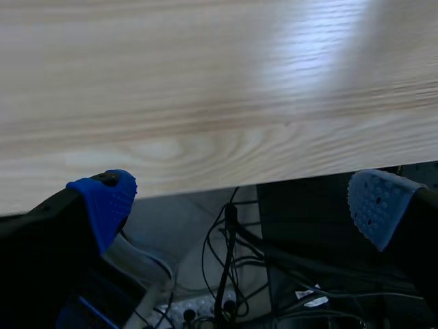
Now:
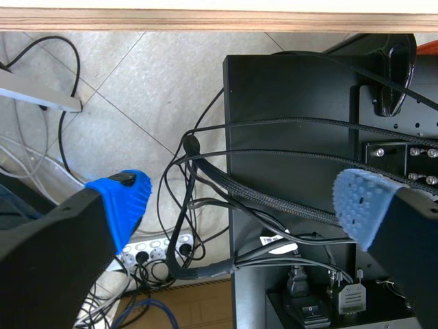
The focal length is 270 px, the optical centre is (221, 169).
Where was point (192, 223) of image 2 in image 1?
[234, 280]
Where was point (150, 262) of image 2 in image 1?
[197, 320]
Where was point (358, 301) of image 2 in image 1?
out of view
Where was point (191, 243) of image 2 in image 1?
[234, 300]
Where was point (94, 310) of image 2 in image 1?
out of view
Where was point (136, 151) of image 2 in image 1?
[181, 215]
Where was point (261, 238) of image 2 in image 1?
[296, 292]
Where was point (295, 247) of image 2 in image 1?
[326, 300]
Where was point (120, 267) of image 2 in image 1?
[170, 326]
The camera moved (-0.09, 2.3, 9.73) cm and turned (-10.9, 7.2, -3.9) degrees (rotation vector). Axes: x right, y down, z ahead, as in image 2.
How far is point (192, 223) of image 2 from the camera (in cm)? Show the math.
Same point in image 1: (234, 280)
Lens distortion: small
Corrected for the turn = (234, 280) rotated by (10.9, -7.2, 3.9) degrees = (195, 223)
Parallax in x = 195 - 192 = 3 px, too small to triangulate
Estimated depth ≈ 82.0 cm
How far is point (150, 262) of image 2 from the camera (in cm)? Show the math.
Same point in image 1: (197, 320)
Lens distortion: small
Corrected for the turn = (197, 320) rotated by (10.9, -7.2, 3.9) degrees = (158, 258)
Parallax in x = 158 - 150 = 8 px, too small to triangulate
Estimated depth ≈ 79.4 cm
